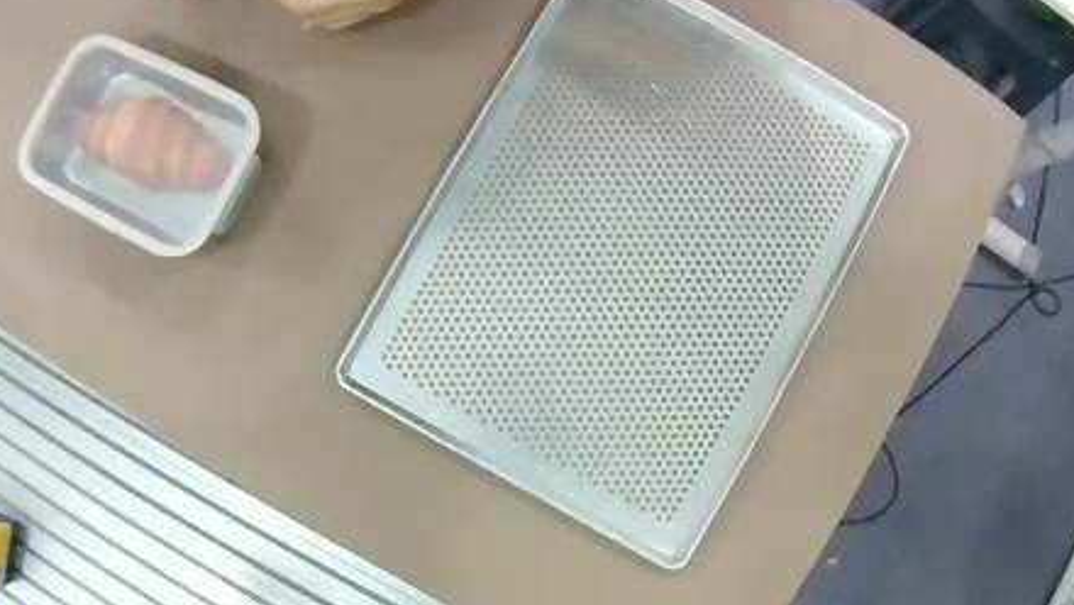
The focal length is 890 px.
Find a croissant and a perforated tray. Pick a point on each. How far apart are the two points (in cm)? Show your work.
Croissant: at (145, 140), depth ~ 63.6 cm
Perforated tray: at (596, 311), depth ~ 66.8 cm
Offset in the image plane ~ 37.6 cm
Depth offset = 66.8 - 63.6 = 3.2 cm
Distance = sqrt(offset in the image plane**2 + depth offset**2) = sqrt(37.6**2 + 3.2**2) = 37.7 cm
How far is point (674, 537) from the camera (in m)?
0.666
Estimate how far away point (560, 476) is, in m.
0.670
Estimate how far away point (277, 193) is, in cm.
67.6
